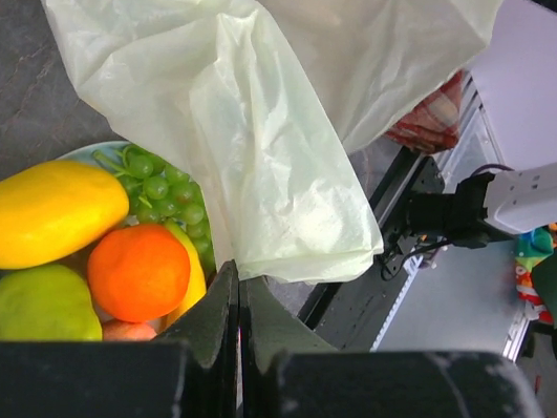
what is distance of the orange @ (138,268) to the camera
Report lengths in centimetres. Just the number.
28.5

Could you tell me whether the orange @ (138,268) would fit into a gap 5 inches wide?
Yes.

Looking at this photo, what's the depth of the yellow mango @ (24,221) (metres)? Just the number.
0.251

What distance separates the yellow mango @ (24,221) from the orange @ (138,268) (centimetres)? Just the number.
7.8

